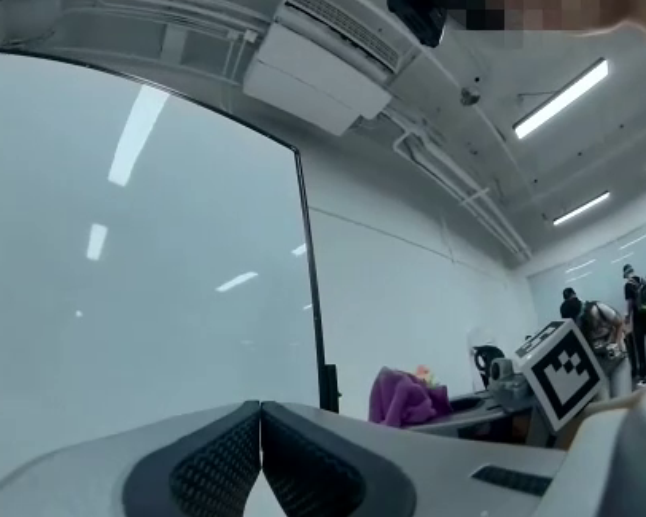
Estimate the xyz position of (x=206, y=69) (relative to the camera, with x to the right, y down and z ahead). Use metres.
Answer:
(-0.807, -1.521, 1.494)

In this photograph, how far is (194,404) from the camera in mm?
259

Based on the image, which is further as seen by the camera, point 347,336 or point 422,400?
point 347,336

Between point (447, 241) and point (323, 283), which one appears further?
point (447, 241)

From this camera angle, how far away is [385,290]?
5.894 ft

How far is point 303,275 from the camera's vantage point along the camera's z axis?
1.622 ft

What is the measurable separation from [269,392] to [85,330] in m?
0.288

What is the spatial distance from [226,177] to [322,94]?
1.537 m

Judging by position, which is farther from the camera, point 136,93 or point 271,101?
point 271,101

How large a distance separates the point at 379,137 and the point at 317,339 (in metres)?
2.709

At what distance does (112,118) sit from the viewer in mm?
301

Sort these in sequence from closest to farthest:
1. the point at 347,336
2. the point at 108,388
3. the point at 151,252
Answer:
1. the point at 108,388
2. the point at 151,252
3. the point at 347,336

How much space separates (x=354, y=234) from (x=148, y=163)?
1.569 m

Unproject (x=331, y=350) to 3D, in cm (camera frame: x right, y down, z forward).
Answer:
(6.3, 51.7, 132.0)

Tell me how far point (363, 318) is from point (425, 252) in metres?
1.218

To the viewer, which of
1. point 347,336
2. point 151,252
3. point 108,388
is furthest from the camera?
point 347,336

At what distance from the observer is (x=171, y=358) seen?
0.259 metres

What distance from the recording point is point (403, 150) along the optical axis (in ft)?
7.036

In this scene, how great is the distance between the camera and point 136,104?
347 millimetres

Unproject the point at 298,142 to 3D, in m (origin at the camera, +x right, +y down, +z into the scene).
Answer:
(-0.169, -0.951, 1.900)

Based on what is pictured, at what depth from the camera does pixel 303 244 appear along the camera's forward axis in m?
0.531

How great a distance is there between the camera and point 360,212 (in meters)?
1.975

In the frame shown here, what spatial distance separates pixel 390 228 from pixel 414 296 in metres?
0.613
